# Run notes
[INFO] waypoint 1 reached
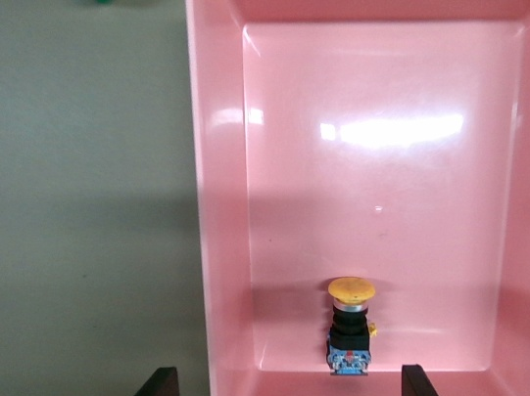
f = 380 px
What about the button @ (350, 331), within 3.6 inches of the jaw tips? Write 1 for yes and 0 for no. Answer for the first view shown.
0

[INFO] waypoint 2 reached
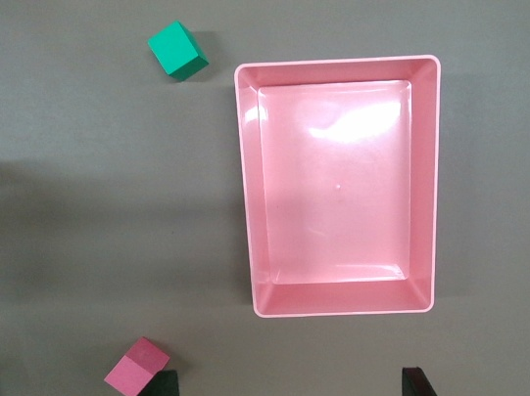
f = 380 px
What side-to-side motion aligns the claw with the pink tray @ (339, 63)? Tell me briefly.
About 1.6 inches right, I think.

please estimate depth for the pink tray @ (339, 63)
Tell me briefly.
I'd say 17.5 inches.

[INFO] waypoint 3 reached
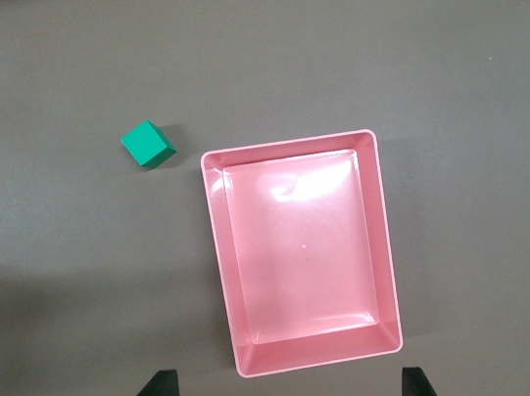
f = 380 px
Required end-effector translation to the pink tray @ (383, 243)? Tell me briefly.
Move 4.5 inches right, 0.1 inches up and 15.6 inches forward.

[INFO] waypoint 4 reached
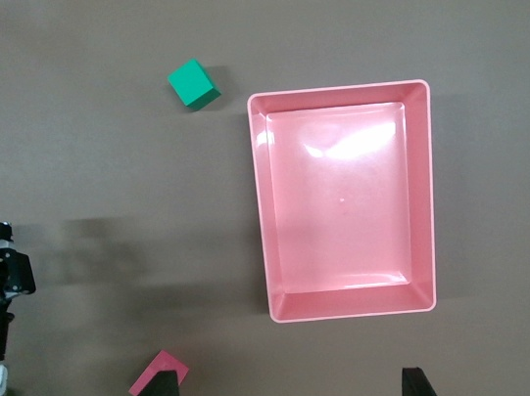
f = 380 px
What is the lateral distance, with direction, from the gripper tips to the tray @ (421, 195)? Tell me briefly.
For the tray @ (421, 195): 6.7 inches right.

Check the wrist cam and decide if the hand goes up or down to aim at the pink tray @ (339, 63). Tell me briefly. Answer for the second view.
Looks like up.

